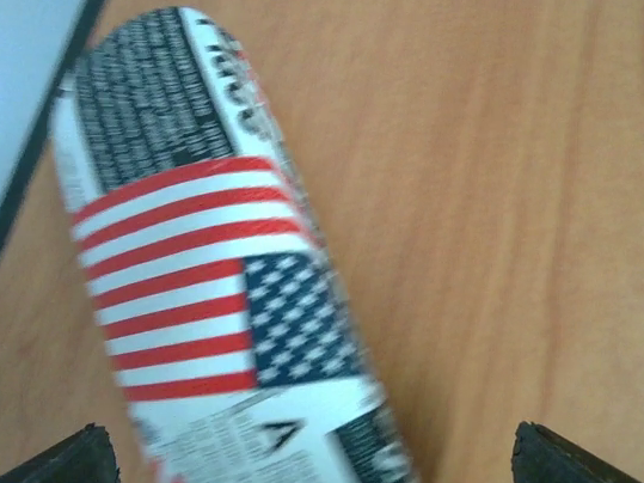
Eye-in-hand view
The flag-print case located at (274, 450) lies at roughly 0.10 metres from the camera.
